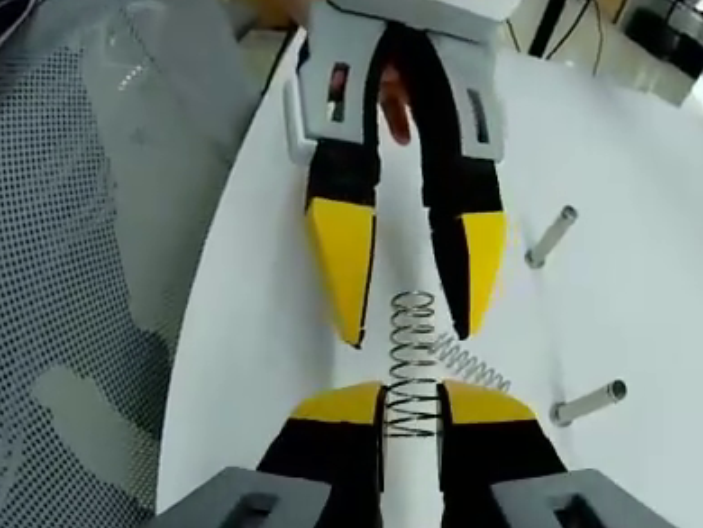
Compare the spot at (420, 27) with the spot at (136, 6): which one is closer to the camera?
Weighing the spot at (420, 27) against the spot at (136, 6) for camera distance, the nearer is the spot at (420, 27).

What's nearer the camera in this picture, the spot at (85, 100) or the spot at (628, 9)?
Of the spot at (85, 100) and the spot at (628, 9), the shallower in depth is the spot at (85, 100).

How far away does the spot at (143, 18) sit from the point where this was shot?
The camera sees the spot at (143, 18) at a depth of 20.9 cm.

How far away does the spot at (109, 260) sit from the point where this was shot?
The image puts the spot at (109, 260) at a depth of 20.7 cm.

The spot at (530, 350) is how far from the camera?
The camera sees the spot at (530, 350) at a depth of 22.1 cm.

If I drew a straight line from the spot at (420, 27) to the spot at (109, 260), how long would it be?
A string stretched from the spot at (420, 27) to the spot at (109, 260) would measure 21.8 cm.

